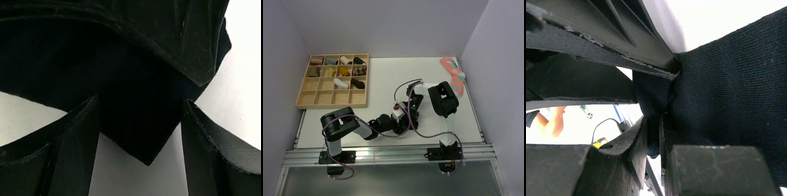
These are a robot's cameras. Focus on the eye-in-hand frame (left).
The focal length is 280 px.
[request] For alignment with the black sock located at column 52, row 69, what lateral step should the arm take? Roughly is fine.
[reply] Left 5 centimetres
